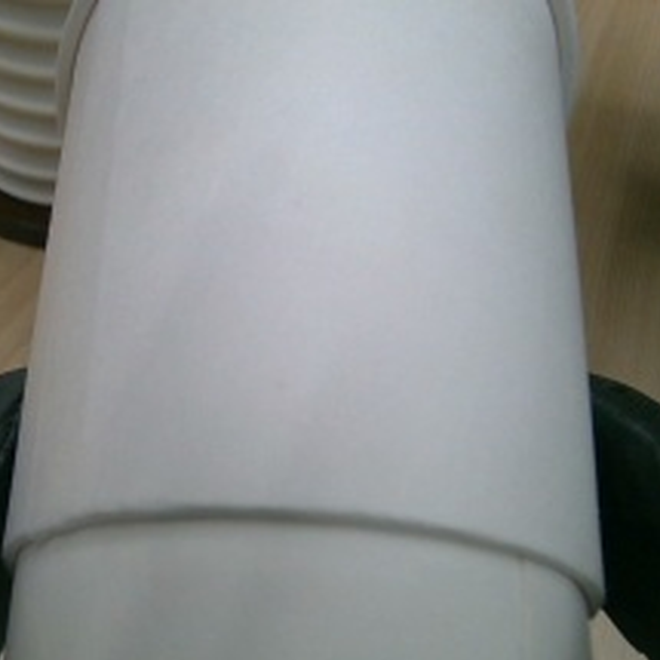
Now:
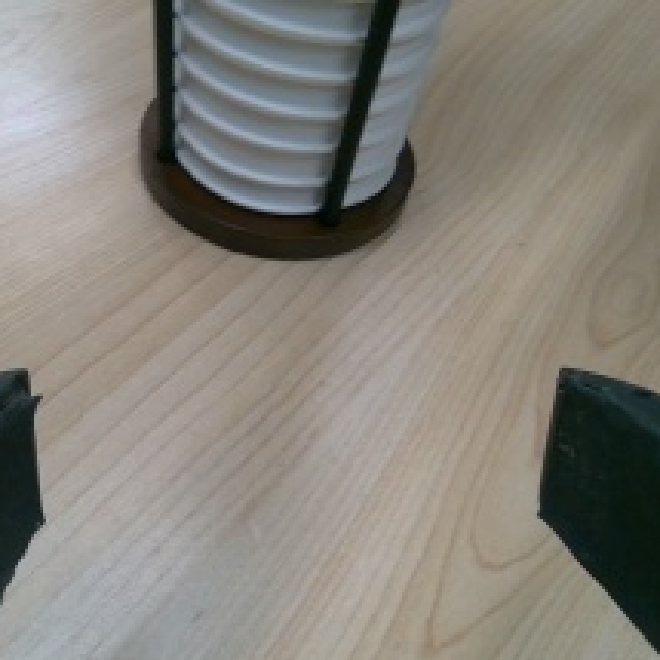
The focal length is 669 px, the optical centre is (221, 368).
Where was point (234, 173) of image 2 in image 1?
[18, 172]
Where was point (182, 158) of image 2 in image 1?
out of view
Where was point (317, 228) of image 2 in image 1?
hidden
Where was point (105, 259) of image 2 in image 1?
out of view
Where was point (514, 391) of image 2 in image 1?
hidden
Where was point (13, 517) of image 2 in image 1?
on the gripper
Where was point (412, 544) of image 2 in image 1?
hidden
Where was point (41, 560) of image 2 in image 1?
out of view
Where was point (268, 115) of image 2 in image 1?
[39, 116]
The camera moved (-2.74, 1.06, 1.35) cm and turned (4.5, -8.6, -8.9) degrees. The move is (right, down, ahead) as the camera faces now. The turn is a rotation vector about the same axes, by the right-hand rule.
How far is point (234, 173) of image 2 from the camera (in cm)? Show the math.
Same point in image 1: (18, 172)
Lens distortion: small
Corrected for the turn = (18, 172) rotated by (-4.5, 8.6, 8.9) degrees = (153, 213)
Shift in x = 153 - 234 = -81 px
Pixels from centre = 153 - 221 = -68 px
Depth = (focal length * move right - pixels from centre * move ahead) / shift = (669 * (-2.74) - (-68) * 1.35) / (-81) = (-1833.06 - (-91.8)) / (-81) = -1741.26 / (-81) = 21.5 cm
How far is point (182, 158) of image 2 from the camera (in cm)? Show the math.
Same point in image 1: out of view, so can't triangulate
Estimated depth ≈ 23.7 cm
